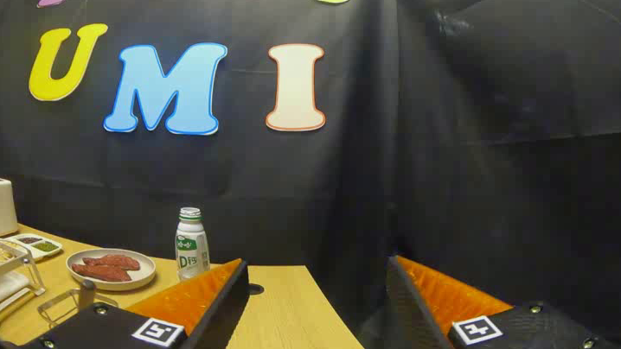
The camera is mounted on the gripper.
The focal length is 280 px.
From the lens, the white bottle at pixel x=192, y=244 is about 43.0 centimetres away.
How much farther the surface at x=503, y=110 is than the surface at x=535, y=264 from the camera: 8.4 centimetres.
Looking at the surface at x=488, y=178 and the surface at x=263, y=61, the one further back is the surface at x=263, y=61.
